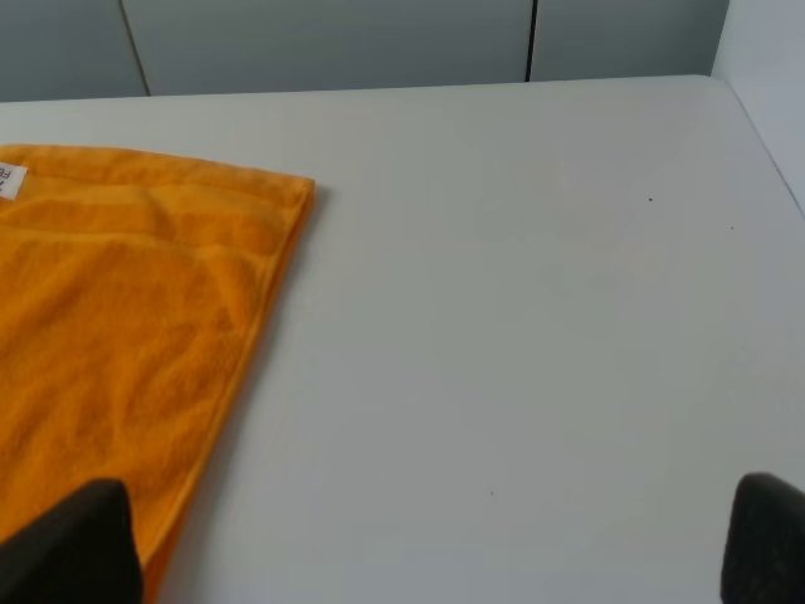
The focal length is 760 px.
Is the gripper going to be short of the towel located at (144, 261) even after moving 69 centimetres in the direction it points? (yes/no)
No.
sideways offset the towel vs gripper
I need it in centimeters.
The left/right displacement of the towel relative to the tool tip is 17.1 centimetres to the left.
